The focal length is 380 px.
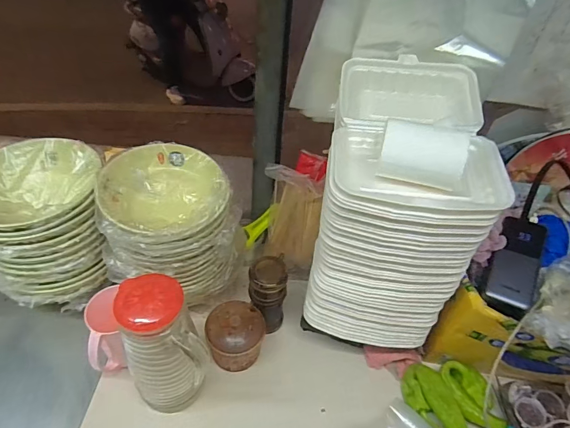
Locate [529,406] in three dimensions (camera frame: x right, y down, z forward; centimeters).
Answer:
(35.0, 27.5, 54.9)

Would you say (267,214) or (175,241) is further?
(267,214)

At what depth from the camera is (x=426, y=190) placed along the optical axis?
1.357 ft

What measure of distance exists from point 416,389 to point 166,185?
19.07 inches

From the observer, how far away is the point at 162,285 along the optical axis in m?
0.443

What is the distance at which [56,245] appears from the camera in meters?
0.525

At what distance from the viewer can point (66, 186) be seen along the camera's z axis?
576 millimetres

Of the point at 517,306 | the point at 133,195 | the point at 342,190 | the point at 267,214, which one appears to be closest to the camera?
the point at 342,190

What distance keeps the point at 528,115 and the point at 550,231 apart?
169 mm

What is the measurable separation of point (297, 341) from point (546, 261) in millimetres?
385

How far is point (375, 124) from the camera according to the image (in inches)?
18.29

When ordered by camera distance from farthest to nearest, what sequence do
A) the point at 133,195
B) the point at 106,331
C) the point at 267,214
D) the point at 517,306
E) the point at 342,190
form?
the point at 267,214 > the point at 133,195 > the point at 106,331 > the point at 517,306 > the point at 342,190

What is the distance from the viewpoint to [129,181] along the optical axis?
0.566 metres

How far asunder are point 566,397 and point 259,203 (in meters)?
0.541

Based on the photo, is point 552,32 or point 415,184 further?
point 552,32

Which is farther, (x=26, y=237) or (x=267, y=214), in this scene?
(x=267, y=214)

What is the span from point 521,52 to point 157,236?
542 millimetres

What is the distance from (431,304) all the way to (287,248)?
0.275 metres

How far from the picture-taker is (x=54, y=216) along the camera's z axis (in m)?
0.492

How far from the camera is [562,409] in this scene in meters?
0.542

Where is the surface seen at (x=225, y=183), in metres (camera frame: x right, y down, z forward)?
(-0.086, -0.045, 0.557)

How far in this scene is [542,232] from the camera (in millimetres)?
502

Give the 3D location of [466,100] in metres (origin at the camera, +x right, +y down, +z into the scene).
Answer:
(0.229, -0.143, 0.485)
